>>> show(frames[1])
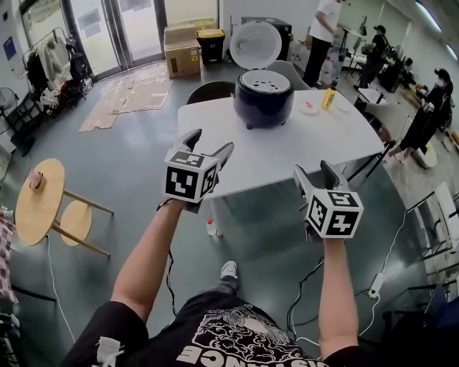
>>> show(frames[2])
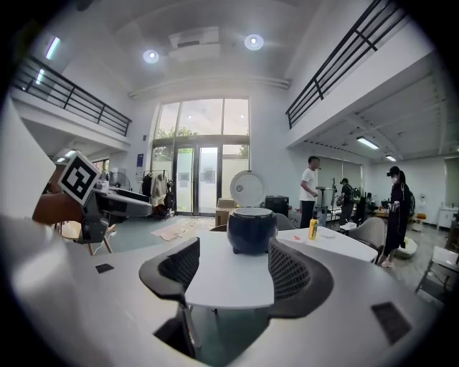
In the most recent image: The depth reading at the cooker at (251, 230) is 0.7 meters.
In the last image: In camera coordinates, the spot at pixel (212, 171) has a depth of 5.1 meters.
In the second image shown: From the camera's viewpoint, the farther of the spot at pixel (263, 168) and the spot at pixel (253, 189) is the spot at pixel (263, 168).
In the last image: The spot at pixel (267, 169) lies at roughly 4.7 meters from the camera.
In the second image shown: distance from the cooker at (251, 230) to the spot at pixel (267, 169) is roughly 4.4 meters
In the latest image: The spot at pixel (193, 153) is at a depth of 5.0 meters.
